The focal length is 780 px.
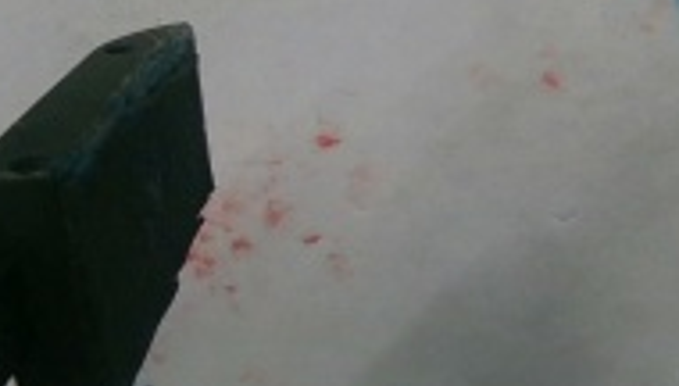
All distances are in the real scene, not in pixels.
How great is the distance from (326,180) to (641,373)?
0.066 metres

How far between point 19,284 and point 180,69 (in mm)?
36

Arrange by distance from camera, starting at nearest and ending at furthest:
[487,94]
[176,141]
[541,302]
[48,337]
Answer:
1. [48,337]
2. [176,141]
3. [541,302]
4. [487,94]

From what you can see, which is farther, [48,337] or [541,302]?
[541,302]

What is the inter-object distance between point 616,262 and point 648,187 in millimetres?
16

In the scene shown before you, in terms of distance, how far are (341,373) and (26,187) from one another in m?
0.071

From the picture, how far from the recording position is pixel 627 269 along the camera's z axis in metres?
0.129

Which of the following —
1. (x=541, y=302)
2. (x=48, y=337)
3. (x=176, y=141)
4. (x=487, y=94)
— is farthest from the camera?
(x=487, y=94)

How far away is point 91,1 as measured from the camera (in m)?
0.188

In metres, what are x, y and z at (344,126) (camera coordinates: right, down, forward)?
(0.001, -0.013, 0.156)

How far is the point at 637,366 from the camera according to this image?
0.122 meters

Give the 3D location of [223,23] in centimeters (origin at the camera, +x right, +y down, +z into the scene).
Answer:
(-2.6, -3.8, 17.6)

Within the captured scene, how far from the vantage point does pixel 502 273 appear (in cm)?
13.4

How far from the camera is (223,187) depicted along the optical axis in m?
0.155

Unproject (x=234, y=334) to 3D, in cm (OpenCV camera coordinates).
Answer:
(-1.8, 2.4, 14.0)

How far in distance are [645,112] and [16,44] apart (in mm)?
141

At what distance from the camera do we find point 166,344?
5.59 inches

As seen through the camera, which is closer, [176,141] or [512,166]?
[176,141]

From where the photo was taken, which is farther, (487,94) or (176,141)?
(487,94)

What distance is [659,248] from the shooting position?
0.130 metres

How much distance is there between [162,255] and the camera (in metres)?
0.099

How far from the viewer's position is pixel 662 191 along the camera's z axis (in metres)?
0.134

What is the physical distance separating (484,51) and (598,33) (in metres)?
0.024
